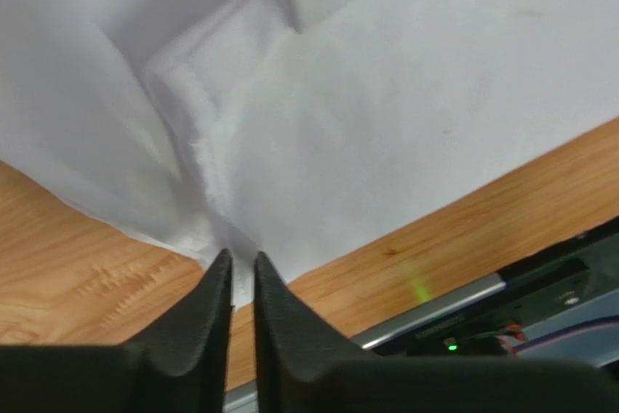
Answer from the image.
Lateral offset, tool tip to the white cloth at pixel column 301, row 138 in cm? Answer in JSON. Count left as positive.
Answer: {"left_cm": -1.8}
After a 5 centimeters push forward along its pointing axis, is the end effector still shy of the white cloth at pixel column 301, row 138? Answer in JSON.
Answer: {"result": false}
